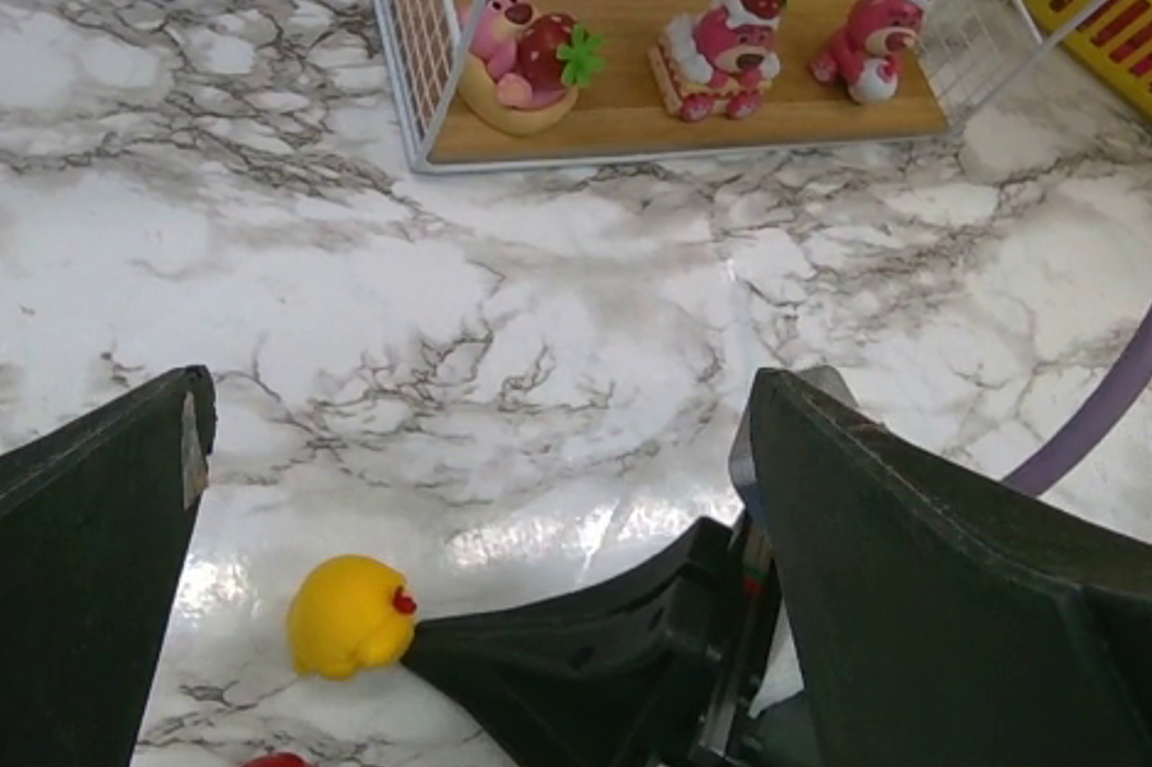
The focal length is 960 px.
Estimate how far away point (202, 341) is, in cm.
36.1
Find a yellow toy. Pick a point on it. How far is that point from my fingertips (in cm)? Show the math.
Where the fingertips would meet: pixel (477, 393), depth ≈ 14.9 cm
Yellow toy: pixel (351, 613), depth ≈ 29.2 cm
Forward = object depth - fingertip depth = 29.2 - 14.9 = 14.3 cm
Right of the fingertips ≈ -4.5 cm
Down from the fingertips ≈ 8.6 cm
Total distance = √(forward² + right² + down²) = √(14.3² + (-4.5)² + 8.6²) = 17.3 cm
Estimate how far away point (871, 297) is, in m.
0.46
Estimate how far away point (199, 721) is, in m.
0.31
